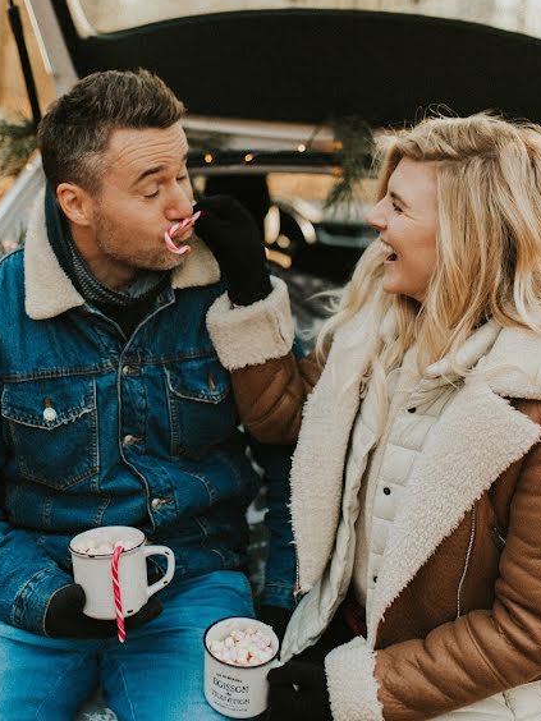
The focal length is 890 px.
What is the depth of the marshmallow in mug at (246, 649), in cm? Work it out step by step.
Opposite edges: (211, 653), (271, 637)
Physical size ≈ 12.6 cm
Size in pixels = √((271 - 211)² + (653 - 637)²) = 62 px
Depth = focal length × physical size / size in pixels = 890 × 12.6 / 62 = 180.9 cm
